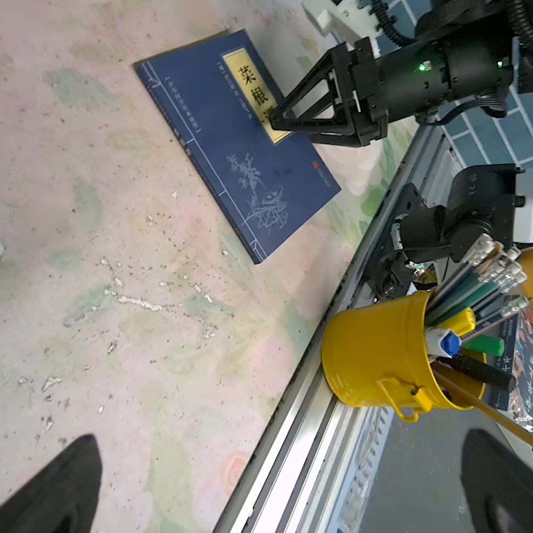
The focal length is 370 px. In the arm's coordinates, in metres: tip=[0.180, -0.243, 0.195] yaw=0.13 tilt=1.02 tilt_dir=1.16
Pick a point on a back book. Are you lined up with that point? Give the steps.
Back book: at (211, 86)
Going straight down, the gripper lands at: (78, 411)
Offset right in the image ≈ 0.065 m
Offset up in the image ≈ 0.257 m
Image right, in the arm's axes = (cos(yaw), sin(yaw)) = (cos(0.13), sin(0.13)) = (0.992, 0.130)
Image up, in the arm's axes = (-sin(yaw), cos(yaw)) = (-0.130, 0.992)
Move = offset right × image right + offset up × image up = 0.065 × (0.992, 0.130) + 0.257 × (-0.130, 0.992) = (0.031, 0.263) m
New position = tip + move = (0.180, -0.243) + (0.031, 0.263) = (0.211, 0.020) m
Length of the move = √(0.031² + 0.263²) = 0.265 m
Lined up (within 0.02 m)? 0.265 ≥ 0.02, so no
